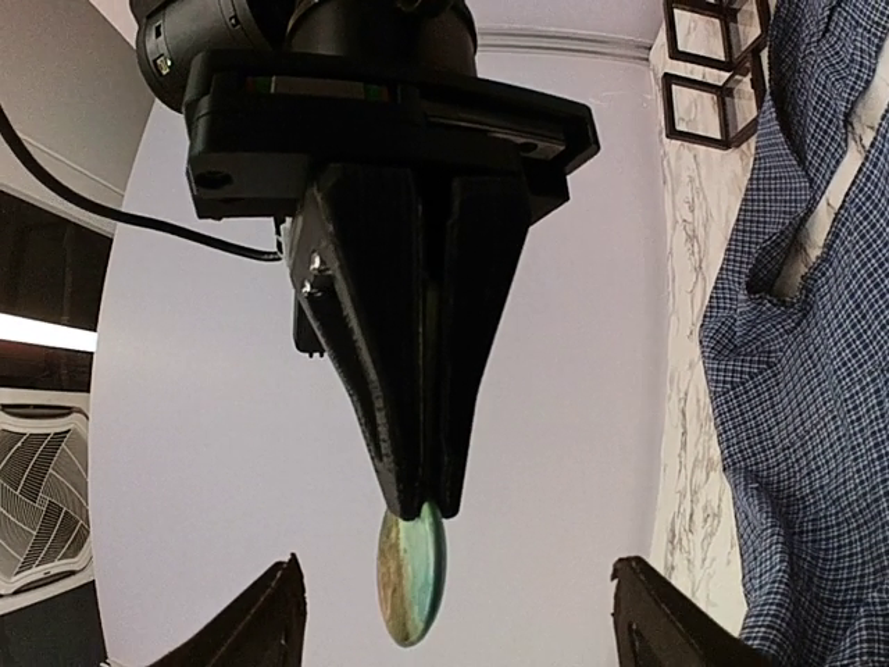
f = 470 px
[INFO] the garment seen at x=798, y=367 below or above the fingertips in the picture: above
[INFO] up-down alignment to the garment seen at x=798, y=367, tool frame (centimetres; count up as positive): -4.1
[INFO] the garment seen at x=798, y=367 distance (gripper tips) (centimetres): 30.2
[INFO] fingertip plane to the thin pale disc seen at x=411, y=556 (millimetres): 10
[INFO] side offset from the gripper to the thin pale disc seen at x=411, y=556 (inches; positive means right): -0.4
